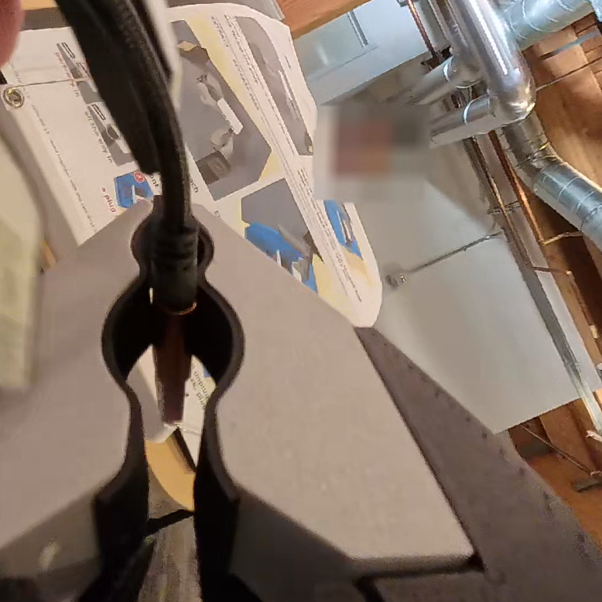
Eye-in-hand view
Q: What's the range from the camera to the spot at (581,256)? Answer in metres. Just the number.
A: 4.636
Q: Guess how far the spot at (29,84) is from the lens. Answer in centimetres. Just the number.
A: 32.0
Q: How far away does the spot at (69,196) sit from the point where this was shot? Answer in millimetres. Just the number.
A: 311
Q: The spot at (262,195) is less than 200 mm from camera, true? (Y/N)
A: N
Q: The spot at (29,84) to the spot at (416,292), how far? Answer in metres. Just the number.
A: 4.622
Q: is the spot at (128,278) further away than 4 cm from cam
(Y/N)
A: Y
